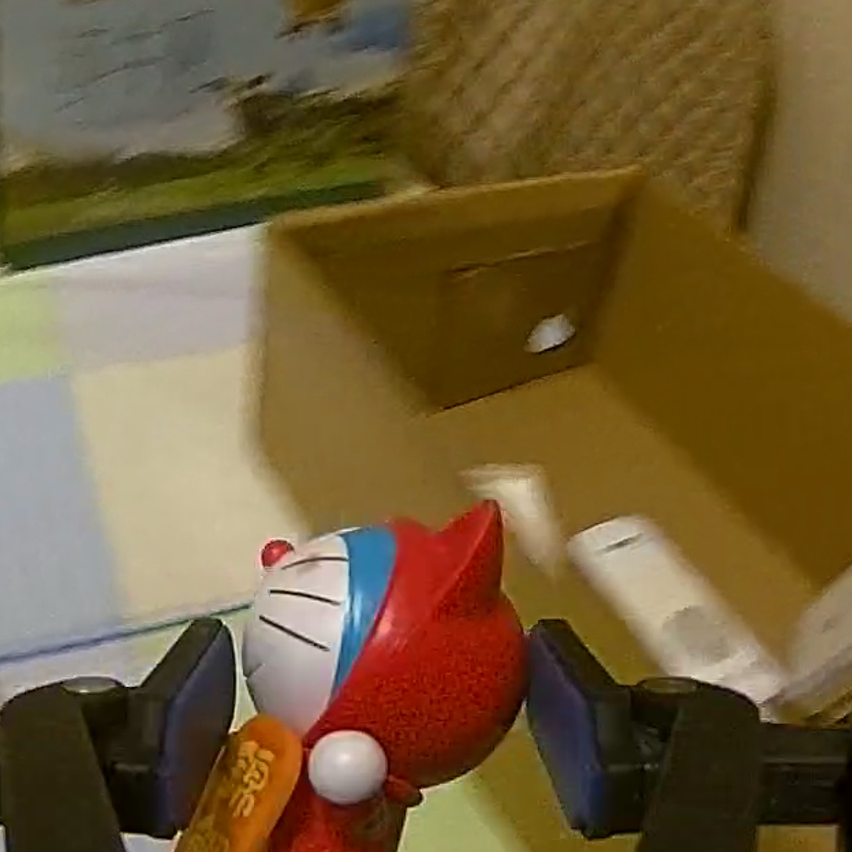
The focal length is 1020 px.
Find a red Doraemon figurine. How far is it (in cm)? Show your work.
Position in the image: (388, 658)
Endpoints: (247, 680), (490, 752)
Apparent span = sqrt((490 - 247)**2 + (752 - 680)**2) = 253 px
Real span ~ 3.6 cm
Depth = focal length * real span / apparent span = 1020 * 3.6 / 253 = 14.5 cm
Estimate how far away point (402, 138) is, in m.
0.79
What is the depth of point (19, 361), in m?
0.53
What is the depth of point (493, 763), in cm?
34.4
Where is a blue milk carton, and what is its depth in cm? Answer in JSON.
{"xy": [198, 60], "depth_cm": 57.3}
